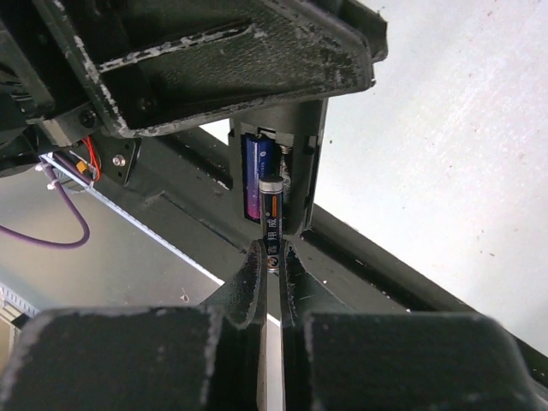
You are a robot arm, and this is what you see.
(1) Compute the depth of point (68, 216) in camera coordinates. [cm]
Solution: Looks like 48.2 centimetres.
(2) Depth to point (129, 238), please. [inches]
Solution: Roughly 17.9 inches from the viewpoint.
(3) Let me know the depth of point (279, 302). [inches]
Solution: The depth is 3.2 inches.
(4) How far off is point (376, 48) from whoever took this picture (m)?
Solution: The camera is 0.105 metres from point (376, 48).
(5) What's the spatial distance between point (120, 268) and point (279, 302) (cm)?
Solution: Close to 47.4 centimetres.
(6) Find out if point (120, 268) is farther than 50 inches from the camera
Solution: no
